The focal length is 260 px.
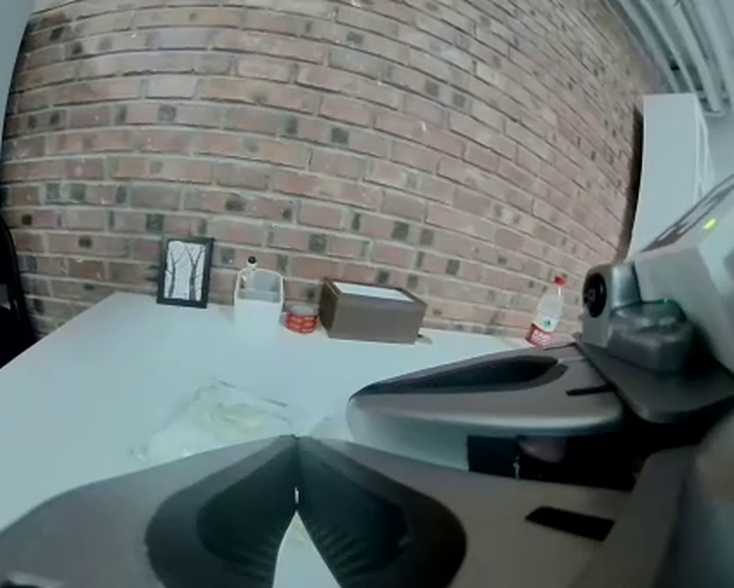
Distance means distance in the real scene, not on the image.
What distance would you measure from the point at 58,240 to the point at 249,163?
49.4cm

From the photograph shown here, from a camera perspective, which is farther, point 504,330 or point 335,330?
point 504,330

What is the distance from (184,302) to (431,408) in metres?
0.544

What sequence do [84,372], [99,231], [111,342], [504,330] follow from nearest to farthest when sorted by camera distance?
[84,372], [111,342], [99,231], [504,330]

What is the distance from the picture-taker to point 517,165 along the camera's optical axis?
2.297ft

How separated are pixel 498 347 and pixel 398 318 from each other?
0.373 m

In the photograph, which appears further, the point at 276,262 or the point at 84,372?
the point at 276,262

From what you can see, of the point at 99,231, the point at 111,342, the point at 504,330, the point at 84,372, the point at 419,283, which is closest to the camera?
the point at 84,372

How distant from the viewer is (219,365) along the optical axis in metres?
0.325

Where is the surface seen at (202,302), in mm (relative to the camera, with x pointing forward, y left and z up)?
(473, 341, -16)

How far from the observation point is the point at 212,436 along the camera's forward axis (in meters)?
0.145

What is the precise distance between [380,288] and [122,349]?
0.543 metres

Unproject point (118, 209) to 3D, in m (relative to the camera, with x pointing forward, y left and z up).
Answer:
(0.380, 0.506, 0.195)

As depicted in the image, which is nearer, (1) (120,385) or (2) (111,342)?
(1) (120,385)

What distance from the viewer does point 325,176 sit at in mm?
531

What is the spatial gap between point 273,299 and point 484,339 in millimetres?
609

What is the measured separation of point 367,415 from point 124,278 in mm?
630

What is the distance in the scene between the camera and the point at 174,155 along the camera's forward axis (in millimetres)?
401

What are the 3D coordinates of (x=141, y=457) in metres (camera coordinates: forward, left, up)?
(0.155, 0.198, -0.154)

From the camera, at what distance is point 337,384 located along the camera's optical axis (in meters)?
0.376

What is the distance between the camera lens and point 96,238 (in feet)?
1.221

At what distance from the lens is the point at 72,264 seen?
1.172 feet

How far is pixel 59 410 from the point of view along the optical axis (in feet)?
0.457
